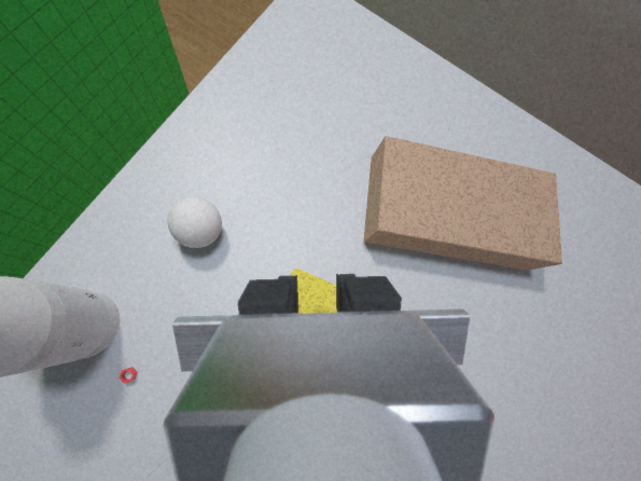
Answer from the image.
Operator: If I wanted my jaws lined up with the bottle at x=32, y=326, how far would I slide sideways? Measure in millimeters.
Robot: The TCP must translate sideways to align with the bottle at x=32, y=326, by 143 mm left.
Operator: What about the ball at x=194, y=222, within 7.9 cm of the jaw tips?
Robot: no
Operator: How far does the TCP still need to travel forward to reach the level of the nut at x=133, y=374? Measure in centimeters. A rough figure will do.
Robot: The forward offset of the nut at x=133, y=374 from the gripper's fingertips along the tool axis is 3 cm.
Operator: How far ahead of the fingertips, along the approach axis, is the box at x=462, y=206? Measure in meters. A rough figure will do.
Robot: In the pointing direction, the distance still to close between the jaws and the box at x=462, y=206 is 0.10 m.
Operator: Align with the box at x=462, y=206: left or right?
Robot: With the gripper as reference, the box at x=462, y=206 sits to the right.
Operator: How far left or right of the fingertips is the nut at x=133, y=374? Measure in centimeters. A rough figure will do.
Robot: Centering the tool tip on the nut at x=133, y=374 calls for a sideways translation of 13 cm left.
